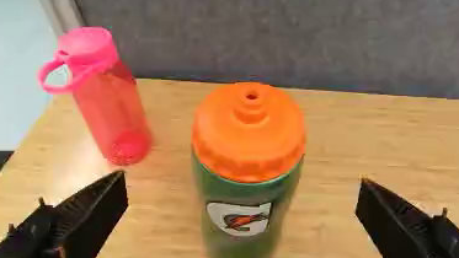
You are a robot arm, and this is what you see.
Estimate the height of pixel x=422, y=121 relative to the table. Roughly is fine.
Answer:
Approximately 0 inches.
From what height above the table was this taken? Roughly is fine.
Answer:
Approximately 13 inches.
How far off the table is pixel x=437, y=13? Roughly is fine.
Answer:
Approximately 5 inches.
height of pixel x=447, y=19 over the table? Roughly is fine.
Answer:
Approximately 5 inches.
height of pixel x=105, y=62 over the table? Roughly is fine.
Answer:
Approximately 6 inches.
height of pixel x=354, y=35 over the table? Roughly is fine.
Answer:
Approximately 4 inches.
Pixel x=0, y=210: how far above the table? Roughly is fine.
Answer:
Approximately 0 inches.
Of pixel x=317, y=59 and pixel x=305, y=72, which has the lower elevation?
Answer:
Pixel x=305, y=72.
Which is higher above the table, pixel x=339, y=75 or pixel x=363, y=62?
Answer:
Pixel x=363, y=62.
